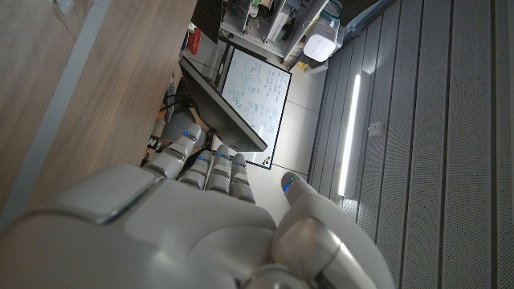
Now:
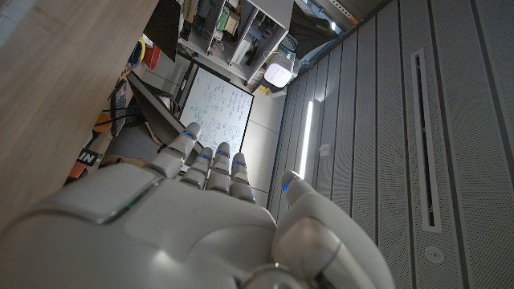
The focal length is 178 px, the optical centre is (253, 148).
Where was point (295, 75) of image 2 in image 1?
[339, 45]
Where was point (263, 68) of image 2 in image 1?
[301, 42]
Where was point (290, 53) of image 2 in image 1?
[334, 20]
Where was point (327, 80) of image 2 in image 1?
[379, 47]
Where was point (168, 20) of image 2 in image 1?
[212, 2]
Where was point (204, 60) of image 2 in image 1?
[239, 40]
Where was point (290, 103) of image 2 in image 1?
[332, 78]
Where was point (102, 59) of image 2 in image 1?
[164, 45]
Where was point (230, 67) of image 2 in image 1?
[265, 45]
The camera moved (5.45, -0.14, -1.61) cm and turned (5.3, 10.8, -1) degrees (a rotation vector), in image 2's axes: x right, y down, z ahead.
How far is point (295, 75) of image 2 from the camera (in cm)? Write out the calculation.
Same point in image 1: (339, 45)
Lens distortion: small, but non-square pixels can throw off triangulation
Depth ≈ 240.8 cm
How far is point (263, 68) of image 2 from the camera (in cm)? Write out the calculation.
Same point in image 1: (301, 42)
Lens distortion: small, but non-square pixels can throw off triangulation
Depth ≈ 239.4 cm
